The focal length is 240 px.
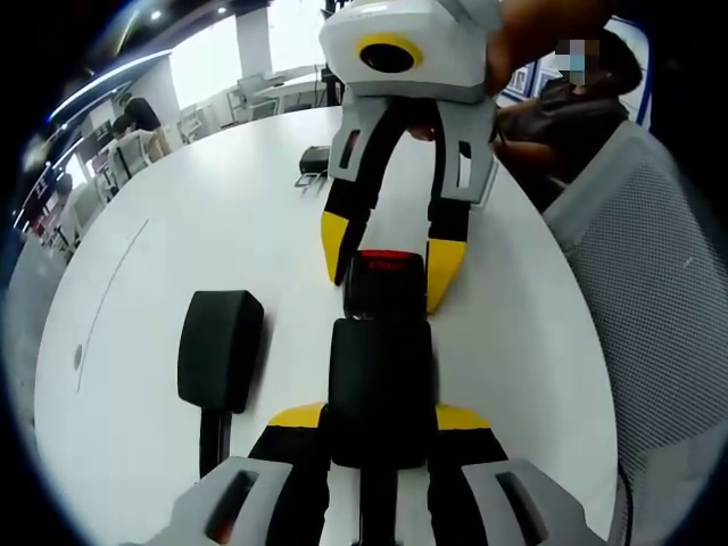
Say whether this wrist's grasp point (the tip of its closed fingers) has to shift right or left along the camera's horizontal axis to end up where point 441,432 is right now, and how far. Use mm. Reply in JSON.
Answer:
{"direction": "right", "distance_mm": 22}

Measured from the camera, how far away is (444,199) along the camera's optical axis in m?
0.119

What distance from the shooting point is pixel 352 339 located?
0.363 feet

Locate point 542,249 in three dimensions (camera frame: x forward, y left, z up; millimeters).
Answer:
(187, -157, 40)

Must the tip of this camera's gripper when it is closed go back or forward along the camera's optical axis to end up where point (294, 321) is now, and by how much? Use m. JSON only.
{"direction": "forward", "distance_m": 0.035}

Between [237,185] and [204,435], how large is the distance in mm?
284

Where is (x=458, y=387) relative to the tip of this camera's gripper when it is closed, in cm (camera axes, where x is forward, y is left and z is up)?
(1.1, -4.5, 0.4)

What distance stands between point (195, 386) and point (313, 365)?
7.5 centimetres

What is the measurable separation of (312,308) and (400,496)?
0.418ft

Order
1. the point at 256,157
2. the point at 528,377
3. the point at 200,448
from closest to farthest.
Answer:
1. the point at 200,448
2. the point at 528,377
3. the point at 256,157

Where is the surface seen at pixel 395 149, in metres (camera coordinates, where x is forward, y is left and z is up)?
(0.291, -0.027, 0.197)

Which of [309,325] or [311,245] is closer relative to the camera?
[309,325]

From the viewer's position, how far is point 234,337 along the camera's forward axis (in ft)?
0.382

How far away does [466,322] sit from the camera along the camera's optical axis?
0.488 feet

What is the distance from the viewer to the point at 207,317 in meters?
0.118

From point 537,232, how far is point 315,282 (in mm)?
216

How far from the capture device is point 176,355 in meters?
0.133

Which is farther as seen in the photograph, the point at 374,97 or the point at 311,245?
the point at 311,245

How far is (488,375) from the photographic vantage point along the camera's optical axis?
12.9cm

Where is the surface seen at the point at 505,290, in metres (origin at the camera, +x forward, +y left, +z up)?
(0.162, -0.097, 0.001)

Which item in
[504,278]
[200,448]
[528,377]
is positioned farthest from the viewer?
[504,278]

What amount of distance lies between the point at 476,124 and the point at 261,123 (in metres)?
0.583

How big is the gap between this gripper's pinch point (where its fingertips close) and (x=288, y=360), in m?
0.063

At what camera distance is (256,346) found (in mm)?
136

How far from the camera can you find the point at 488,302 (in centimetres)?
15.7

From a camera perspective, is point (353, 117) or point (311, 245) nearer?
point (353, 117)

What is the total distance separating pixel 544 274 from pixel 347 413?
0.613 feet
